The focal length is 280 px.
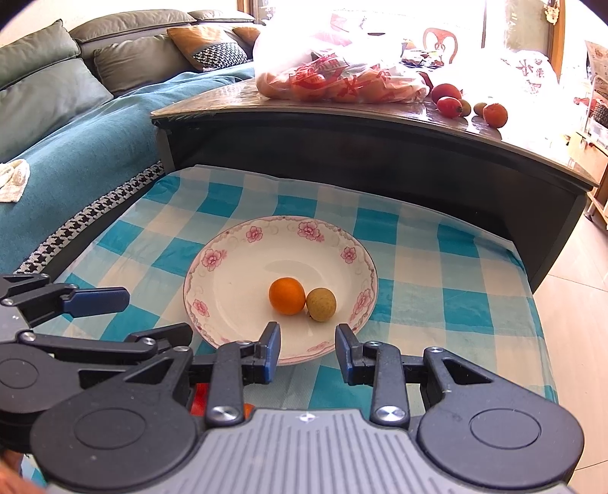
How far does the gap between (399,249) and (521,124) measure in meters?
0.334

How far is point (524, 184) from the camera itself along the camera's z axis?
0.883 feet

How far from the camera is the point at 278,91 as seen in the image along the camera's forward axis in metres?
0.298

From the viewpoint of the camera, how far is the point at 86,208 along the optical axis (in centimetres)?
29.9

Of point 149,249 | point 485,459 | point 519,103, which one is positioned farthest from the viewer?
point 519,103

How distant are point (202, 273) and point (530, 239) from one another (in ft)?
1.411

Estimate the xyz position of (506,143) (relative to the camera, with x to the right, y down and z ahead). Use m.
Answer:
(0.223, -0.135, 0.237)

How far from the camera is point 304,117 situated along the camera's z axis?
0.292 meters

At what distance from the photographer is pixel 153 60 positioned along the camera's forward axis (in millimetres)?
859

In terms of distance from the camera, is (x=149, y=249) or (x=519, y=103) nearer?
(x=149, y=249)

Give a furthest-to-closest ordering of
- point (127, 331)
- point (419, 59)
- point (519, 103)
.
point (419, 59) → point (519, 103) → point (127, 331)

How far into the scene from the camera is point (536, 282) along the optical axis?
1.142 feet

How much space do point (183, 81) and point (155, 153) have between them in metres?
0.407

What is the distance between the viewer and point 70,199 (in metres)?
0.272

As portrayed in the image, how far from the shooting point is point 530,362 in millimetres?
200

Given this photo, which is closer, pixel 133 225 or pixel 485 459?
pixel 485 459

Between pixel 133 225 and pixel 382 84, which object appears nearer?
pixel 382 84

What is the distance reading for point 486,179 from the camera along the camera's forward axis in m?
0.286

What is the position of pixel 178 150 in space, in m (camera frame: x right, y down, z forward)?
(-0.201, -0.178, 0.385)

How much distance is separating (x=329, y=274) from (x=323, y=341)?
0.083 metres

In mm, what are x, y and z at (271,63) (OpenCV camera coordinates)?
(-45, -254, 292)

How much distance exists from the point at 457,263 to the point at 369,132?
0.183m

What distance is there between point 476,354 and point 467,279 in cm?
9.8
